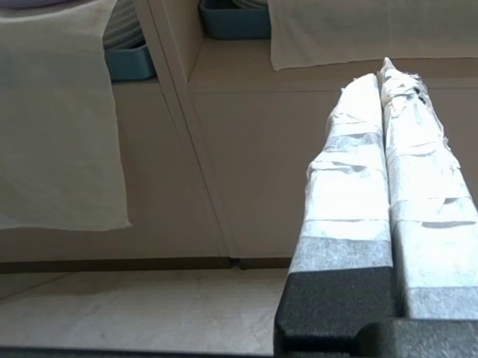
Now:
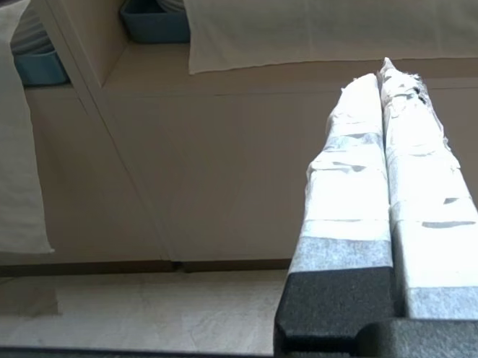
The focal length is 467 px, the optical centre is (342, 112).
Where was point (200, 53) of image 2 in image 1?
[282, 49]
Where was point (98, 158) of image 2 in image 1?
[174, 153]
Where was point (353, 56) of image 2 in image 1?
[434, 54]
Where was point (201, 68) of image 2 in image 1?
[285, 65]
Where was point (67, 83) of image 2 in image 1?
[153, 78]
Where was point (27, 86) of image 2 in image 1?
[114, 81]
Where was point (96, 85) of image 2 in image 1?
[182, 80]
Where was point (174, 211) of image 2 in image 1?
[241, 207]
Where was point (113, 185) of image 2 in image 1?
[185, 181]
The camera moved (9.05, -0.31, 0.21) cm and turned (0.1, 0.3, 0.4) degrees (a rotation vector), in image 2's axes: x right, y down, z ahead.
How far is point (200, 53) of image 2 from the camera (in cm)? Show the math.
In image 1: (282, 49)
Lens distortion: small
With the camera's turn undone = (282, 49) rotated by (-0.1, -0.3, -0.4) degrees = (279, 50)
Disparity in x = 279 - 200 = 79 px
Pixels from centre = 279 - 342 = -63 px
Depth = (focal length * move right - pixels from centre * move ahead) / disparity = (467 * 9.05 - (-63) * 0.21) / 79 = (4226.35 - (-13.23)) / 79 = 4239.58 / 79 = 53.7 cm
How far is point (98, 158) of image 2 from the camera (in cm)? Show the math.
In image 1: (174, 153)
Lens distortion: small
With the camera's turn undone = (174, 153) rotated by (-0.1, -0.3, -0.4) degrees = (172, 155)
Disparity in x = 172 - 98 = 74 px
Pixels from centre = 172 - 342 = -170 px
Depth = (focal length * move right - pixels from centre * move ahead) / disparity = (467 * 9.05 - (-170) * 0.21) / 74 = (4226.35 - (-35.7)) / 74 = 4262.05 / 74 = 57.6 cm
